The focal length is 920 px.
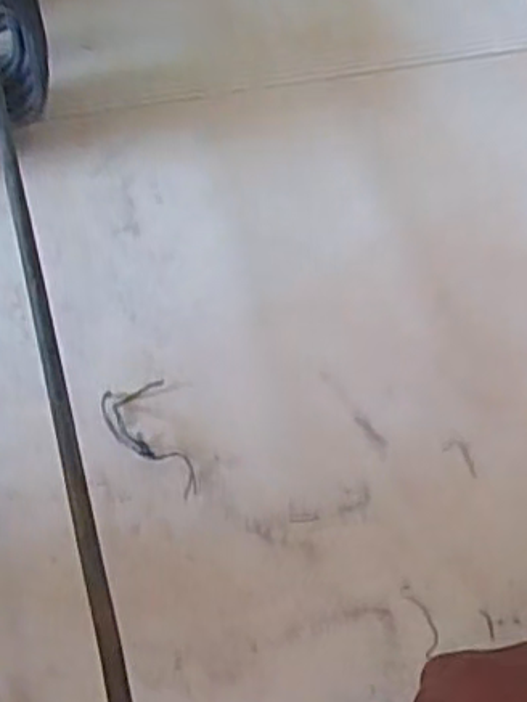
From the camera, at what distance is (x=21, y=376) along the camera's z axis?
475mm

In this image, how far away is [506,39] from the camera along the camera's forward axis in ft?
2.33

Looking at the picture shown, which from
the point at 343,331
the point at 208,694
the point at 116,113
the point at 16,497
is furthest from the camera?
the point at 116,113

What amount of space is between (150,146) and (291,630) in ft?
1.04

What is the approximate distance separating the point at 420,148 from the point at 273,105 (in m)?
0.10

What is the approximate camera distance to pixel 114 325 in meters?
0.51

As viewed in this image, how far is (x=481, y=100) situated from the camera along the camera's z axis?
648 mm

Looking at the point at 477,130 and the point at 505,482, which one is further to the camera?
the point at 477,130

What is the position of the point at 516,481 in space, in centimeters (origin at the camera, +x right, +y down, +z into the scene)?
(12.8, 6.7, 47.1)

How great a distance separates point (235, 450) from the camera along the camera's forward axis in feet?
1.54

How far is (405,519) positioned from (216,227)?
0.21 metres

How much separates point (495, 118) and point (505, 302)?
0.15 m

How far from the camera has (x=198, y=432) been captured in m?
0.47

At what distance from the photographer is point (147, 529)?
44.3 centimetres

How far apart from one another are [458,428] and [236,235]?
176 mm

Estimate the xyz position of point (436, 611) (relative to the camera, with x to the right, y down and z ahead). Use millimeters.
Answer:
(82, 123, 427)

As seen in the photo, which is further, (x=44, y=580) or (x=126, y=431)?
(x=126, y=431)

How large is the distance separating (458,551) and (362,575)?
50mm

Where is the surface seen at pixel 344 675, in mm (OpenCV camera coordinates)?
(38, 147, 404)

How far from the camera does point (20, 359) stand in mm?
481

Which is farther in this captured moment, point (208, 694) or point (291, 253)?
point (291, 253)

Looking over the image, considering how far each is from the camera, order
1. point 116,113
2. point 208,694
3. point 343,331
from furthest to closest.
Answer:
point 116,113, point 343,331, point 208,694

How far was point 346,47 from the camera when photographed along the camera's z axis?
2.208 feet
